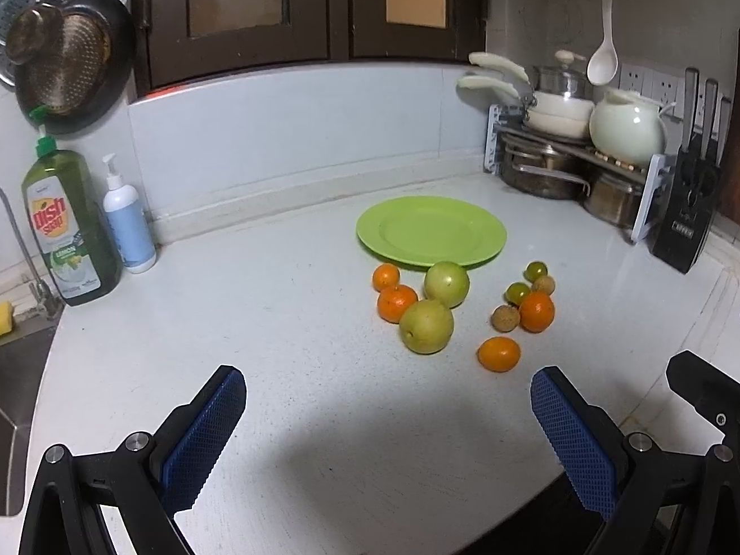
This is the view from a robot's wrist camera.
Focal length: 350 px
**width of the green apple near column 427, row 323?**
The green apple near column 427, row 323 has a width of 5.2 cm.

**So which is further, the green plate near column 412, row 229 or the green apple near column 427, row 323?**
Of the green plate near column 412, row 229 and the green apple near column 427, row 323, the one sitting further away is the green plate.

